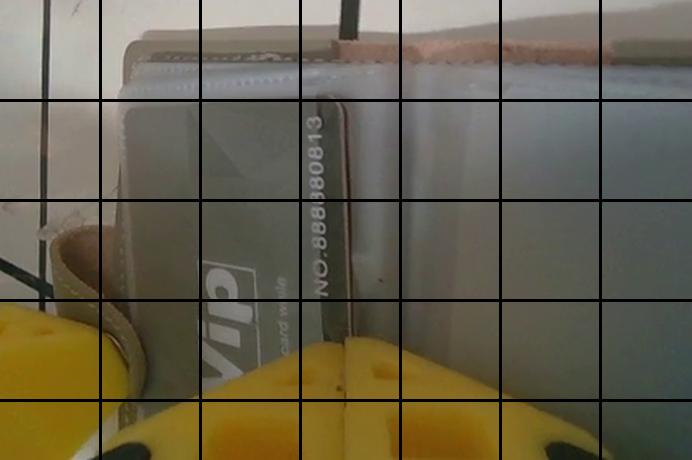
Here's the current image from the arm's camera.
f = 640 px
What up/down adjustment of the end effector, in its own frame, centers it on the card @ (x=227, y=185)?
up: 0.7 inches
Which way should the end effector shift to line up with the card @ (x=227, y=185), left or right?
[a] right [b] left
b
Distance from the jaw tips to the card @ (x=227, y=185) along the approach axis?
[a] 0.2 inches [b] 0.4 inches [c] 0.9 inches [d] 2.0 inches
c
